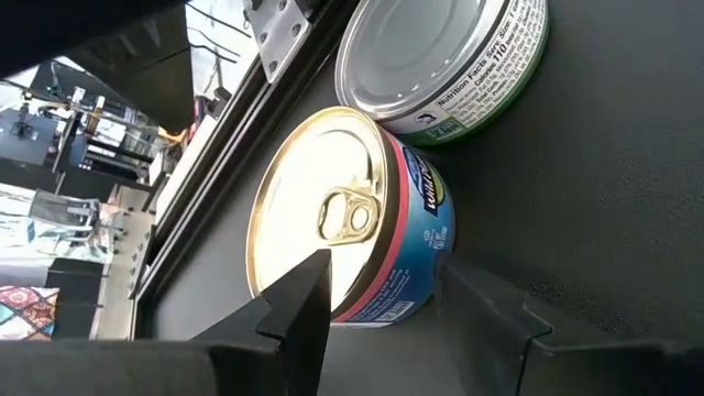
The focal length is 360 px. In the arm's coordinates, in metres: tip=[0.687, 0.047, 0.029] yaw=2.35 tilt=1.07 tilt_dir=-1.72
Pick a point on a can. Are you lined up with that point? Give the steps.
Can: pixel (353, 198)
Going straight down, the gripper lands at: (387, 263)
Offset right in the picture ≈ -0.003 m
Offset up in the picture ≈ 0.020 m
Picture right, in the arm's axes = (cos(yaw), sin(yaw)) = (cos(2.35), sin(2.35)) = (-0.703, 0.711)
Picture up, in the arm's axes = (-sin(yaw), cos(yaw)) = (-0.711, -0.703)
Move = offset right × picture right + offset up × picture up = -0.003 × (-0.703, 0.711) + 0.020 × (-0.711, -0.703) = (-0.012, -0.016) m
Target = tip + move = (0.687, 0.047) + (-0.012, -0.016) = (0.675, 0.031) m
Distance to move = √((-0.012)² + (-0.016)²) = 0.02000 m
Lined up (within 0.02 m)? 0.02000 ≥ 0.02, so no
